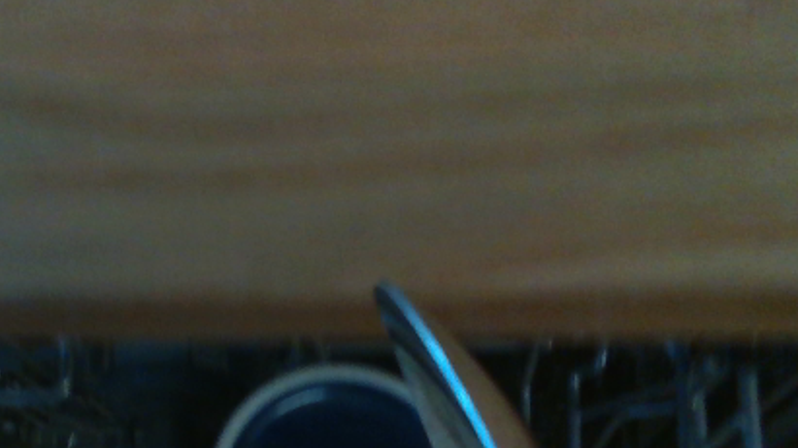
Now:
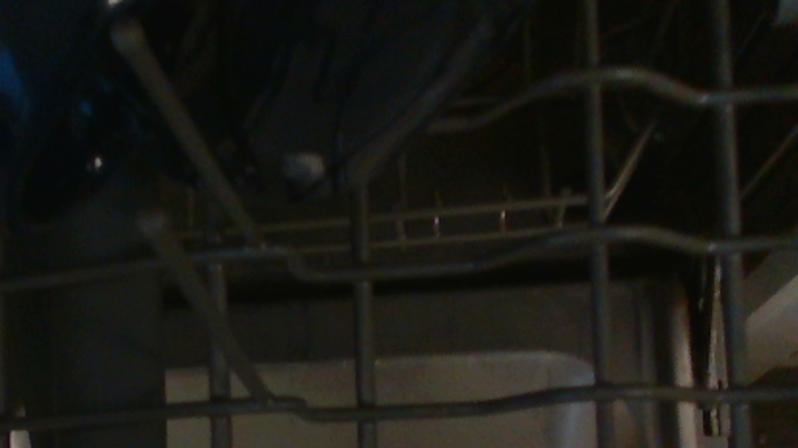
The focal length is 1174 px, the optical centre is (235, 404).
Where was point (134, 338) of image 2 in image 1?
out of view
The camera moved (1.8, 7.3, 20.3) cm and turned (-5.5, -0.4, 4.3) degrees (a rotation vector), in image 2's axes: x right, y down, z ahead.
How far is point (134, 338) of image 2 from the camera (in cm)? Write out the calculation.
In image 1: out of view, so can't triangulate
Depth by eye ≈ 23.9 cm
